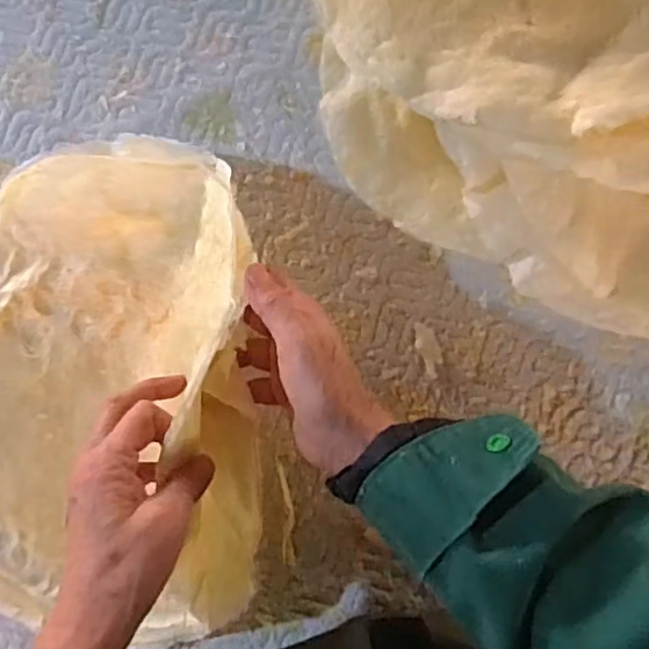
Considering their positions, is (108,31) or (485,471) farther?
(108,31)

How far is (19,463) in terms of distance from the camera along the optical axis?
519mm

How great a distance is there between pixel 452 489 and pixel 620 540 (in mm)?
82

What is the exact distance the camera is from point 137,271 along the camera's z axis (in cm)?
50.7

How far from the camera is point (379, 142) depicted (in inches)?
21.12

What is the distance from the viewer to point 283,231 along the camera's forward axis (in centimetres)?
54.3

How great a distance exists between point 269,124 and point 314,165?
5.3 centimetres

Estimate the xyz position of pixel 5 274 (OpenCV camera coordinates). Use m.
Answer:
(-0.266, -0.043, 0.528)

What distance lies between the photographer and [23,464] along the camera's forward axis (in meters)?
0.52

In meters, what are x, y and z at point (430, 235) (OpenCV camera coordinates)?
(0.084, -0.075, 0.539)

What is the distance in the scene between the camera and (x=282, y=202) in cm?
54.7

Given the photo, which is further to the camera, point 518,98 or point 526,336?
point 526,336

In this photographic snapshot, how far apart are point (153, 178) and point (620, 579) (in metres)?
0.38

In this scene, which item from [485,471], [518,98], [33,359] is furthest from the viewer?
[33,359]

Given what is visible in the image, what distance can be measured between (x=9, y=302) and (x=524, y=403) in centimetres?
42.3

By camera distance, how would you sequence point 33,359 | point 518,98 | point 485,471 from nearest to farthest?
point 485,471
point 518,98
point 33,359

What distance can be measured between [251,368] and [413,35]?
0.27 m

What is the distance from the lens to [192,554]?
0.43 metres

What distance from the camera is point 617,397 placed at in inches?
21.37

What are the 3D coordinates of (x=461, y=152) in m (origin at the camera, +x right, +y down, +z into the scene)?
(0.100, -0.130, 0.489)

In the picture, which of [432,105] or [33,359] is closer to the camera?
[432,105]

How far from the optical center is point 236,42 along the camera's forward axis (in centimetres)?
56.1

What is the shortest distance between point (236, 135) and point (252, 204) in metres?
0.07
